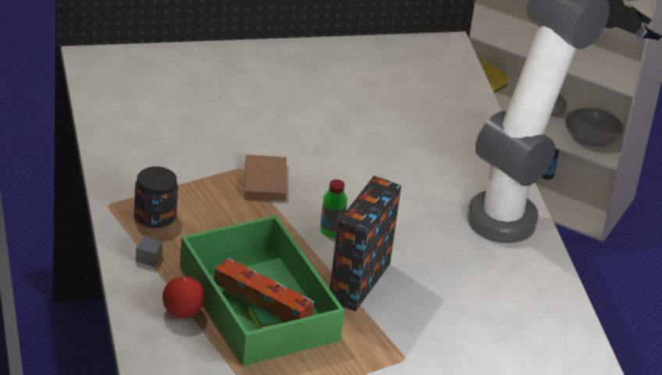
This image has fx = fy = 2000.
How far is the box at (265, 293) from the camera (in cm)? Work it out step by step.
True span ≈ 20.4 cm
Edges: (216, 268), (309, 316)
Apparent span = sqrt((309 - 216)^2 + (316 - 268)^2) = 105 px
Distance from the camera = focal length * true span / apparent span = 2000 * 20.4 / 105 = 388.6 cm
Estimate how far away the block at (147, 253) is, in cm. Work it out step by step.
True span ≈ 5.0 cm
Edges: (145, 263), (152, 238)
Apparent span = sqrt((152 - 145)^2 + (263 - 238)^2) = 26 px
Distance from the camera = focal length * true span / apparent span = 2000 * 5.0 / 26 = 384.6 cm
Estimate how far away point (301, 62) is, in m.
4.470
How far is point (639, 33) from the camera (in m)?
4.058
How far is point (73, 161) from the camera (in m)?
4.632
